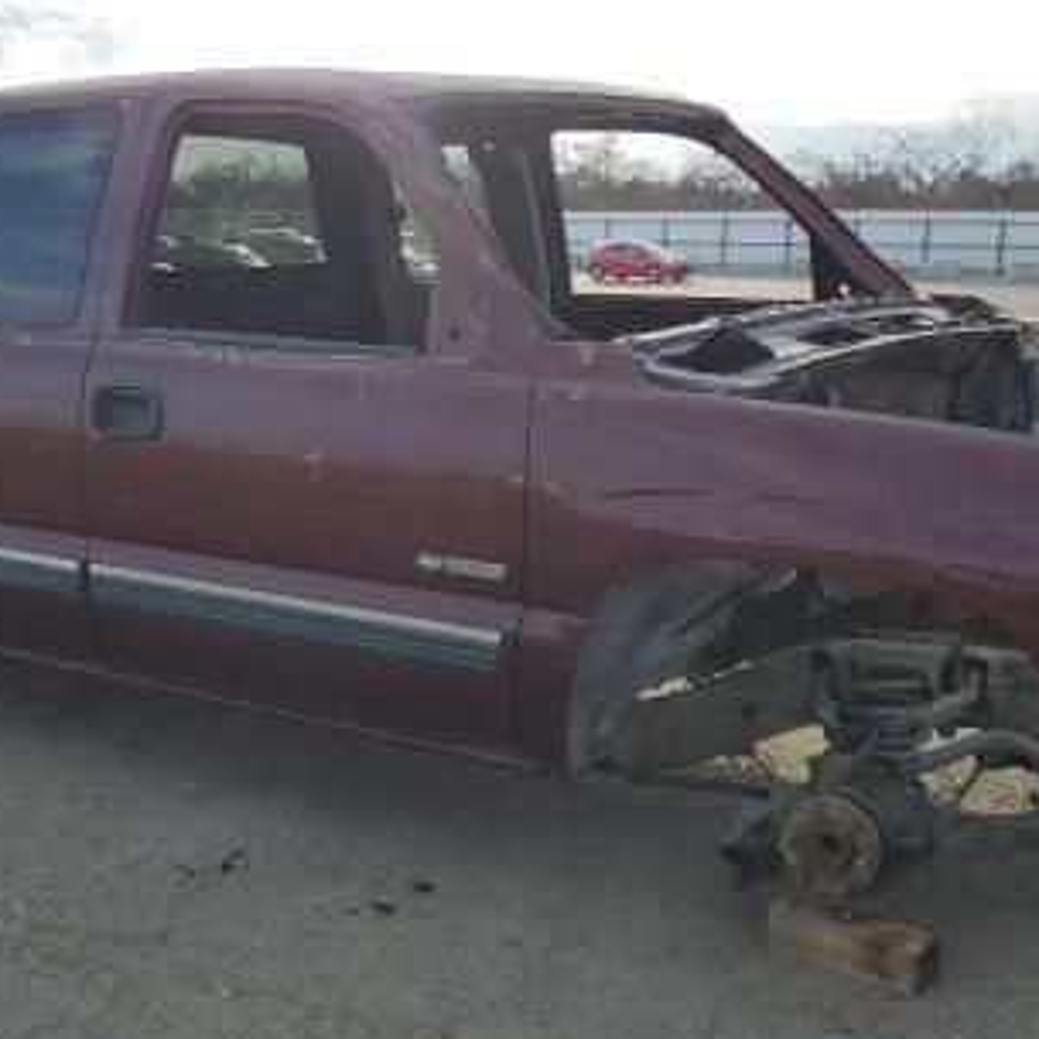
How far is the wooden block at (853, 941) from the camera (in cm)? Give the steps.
Edges: (766, 919), (938, 969)
Real size ≈ 38.2 cm
Size in the image = √((938 - 766)² + (969 - 919)²) = 179 px
Focal length ≈ 1700 px
Depth = focal length × real size / size in the image = 1700 × 38.2 / 179 = 362.8 cm
